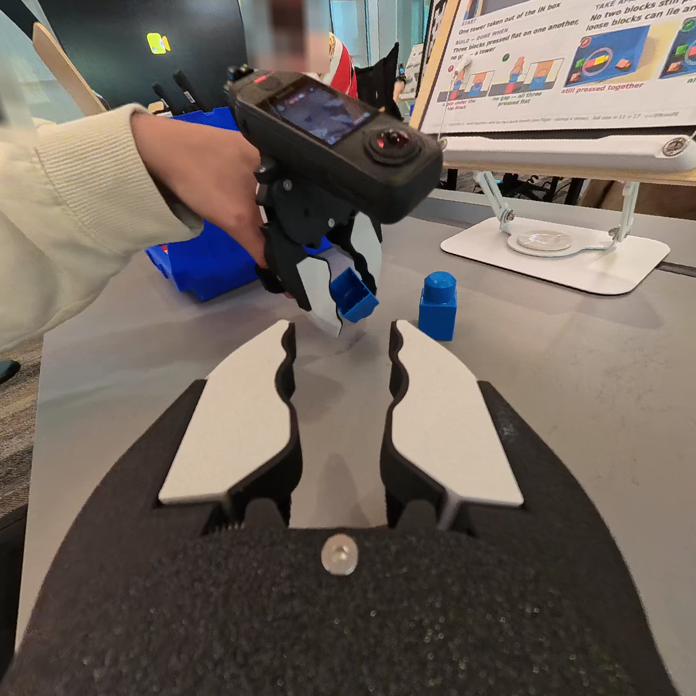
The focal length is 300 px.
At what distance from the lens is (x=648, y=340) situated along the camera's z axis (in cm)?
25.5

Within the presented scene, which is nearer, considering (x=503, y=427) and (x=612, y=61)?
(x=503, y=427)

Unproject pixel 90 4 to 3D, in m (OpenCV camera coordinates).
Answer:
(-2.101, -2.803, 2.406)

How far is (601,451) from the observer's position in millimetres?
188

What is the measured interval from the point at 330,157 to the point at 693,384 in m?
0.29

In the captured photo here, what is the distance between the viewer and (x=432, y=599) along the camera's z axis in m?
0.04

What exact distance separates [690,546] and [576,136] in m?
0.30

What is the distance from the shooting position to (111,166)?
0.623 feet

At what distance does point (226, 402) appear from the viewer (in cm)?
8.3

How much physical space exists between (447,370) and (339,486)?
0.415ft

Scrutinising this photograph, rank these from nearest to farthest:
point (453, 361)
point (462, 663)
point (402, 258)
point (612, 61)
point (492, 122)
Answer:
1. point (462, 663)
2. point (453, 361)
3. point (612, 61)
4. point (492, 122)
5. point (402, 258)

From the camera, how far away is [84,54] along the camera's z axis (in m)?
2.50

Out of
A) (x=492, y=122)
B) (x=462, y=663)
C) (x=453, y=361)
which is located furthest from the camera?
(x=492, y=122)

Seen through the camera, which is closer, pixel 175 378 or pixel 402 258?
pixel 175 378

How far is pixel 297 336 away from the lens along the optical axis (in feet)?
1.03

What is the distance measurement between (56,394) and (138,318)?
128mm

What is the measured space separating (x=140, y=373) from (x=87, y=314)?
0.20 metres

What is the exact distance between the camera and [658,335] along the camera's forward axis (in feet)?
0.85

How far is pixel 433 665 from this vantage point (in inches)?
1.54

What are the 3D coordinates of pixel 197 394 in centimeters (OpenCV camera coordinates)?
(-4.3, 1.3, 8.6)

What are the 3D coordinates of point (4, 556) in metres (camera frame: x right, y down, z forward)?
(-0.337, 0.204, 0.292)

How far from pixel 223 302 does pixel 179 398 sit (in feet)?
1.10

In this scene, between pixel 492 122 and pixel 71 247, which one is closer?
pixel 71 247
